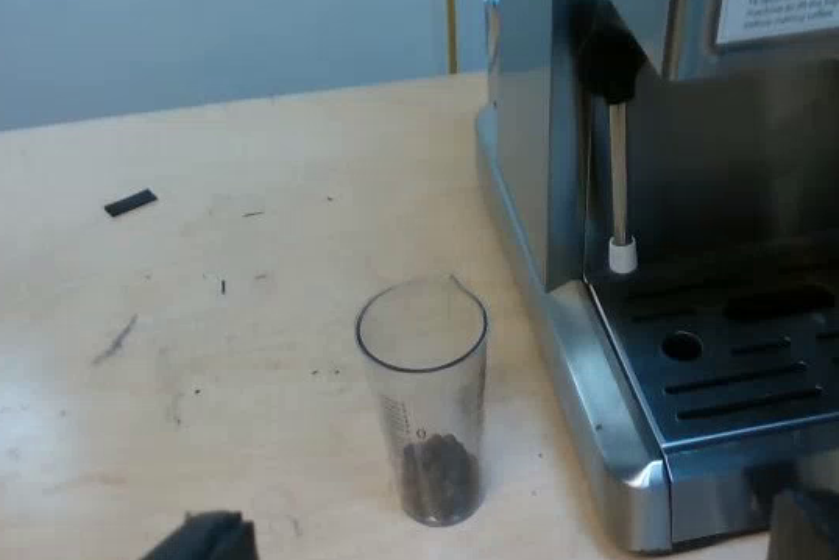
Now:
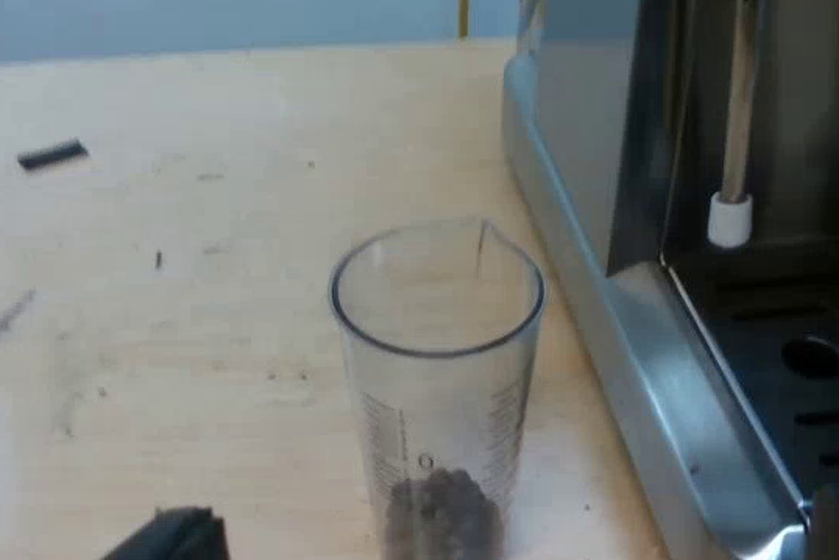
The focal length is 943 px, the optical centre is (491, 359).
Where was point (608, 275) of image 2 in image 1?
[547, 291]
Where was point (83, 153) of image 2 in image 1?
[154, 200]
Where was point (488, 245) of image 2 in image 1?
[454, 295]
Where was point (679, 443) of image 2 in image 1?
[589, 409]
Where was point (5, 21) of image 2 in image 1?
[48, 53]
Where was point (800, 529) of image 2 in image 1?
[660, 462]
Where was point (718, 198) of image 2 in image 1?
[612, 242]
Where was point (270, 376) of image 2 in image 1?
[313, 372]
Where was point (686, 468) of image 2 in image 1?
[594, 426]
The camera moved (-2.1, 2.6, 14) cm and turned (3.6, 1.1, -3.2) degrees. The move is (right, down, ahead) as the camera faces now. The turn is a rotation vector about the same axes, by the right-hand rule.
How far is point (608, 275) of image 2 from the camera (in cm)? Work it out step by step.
Match in image 1: (547, 291)
Lens distortion: small
With the camera's turn undone = (547, 291) rotated by (-3.6, -1.1, 3.2) degrees = (531, 353)
Shift in y = 353 - 275 = 78 px
Pixels from centre = 353 - 359 = -6 px
Depth = (focal length * move down - pixels from centre * move ahead) / shift = (943 * 2.6 - (-6) * 14) / 78 = (2451.8 - (-84)) / 78 = 2535.8 / 78 = 32.5 cm
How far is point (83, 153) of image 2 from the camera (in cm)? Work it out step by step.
Match in image 1: (154, 200)
Lens distortion: small
With the camera's turn undone = (154, 200) rotated by (-3.6, -1.1, 3.2) degrees = (144, 241)
Shift in y = 241 - 153 = 88 px
Pixels from centre = 241 - 359 = -118 px
Depth = (focal length * move down - pixels from centre * move ahead) / shift = (943 * 2.6 - (-118) * 14) / 88 = (2451.8 - (-1652)) / 88 = 4103.8 / 88 = 46.6 cm
